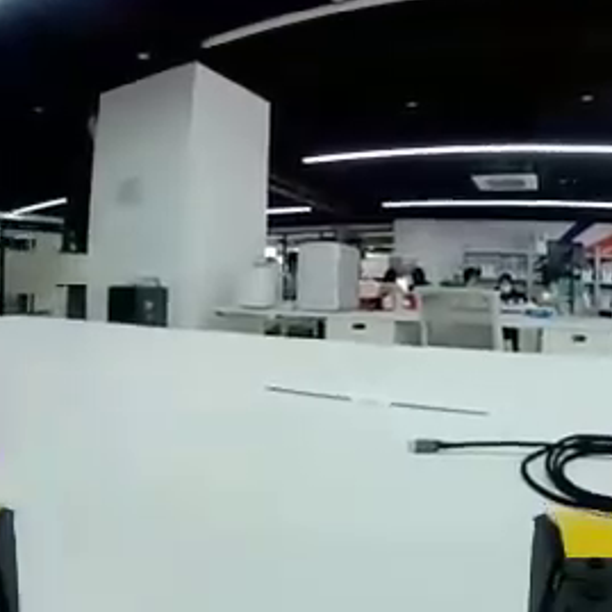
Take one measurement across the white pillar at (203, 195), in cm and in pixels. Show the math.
Actual size ≈ 149.4 cm
Edge pixels: (91, 190), (266, 199)
Apparent size = √((266 − 91)² + (199 − 190)²) = 175 px
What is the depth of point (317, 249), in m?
2.883
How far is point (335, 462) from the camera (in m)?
0.374
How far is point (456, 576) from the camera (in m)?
0.200
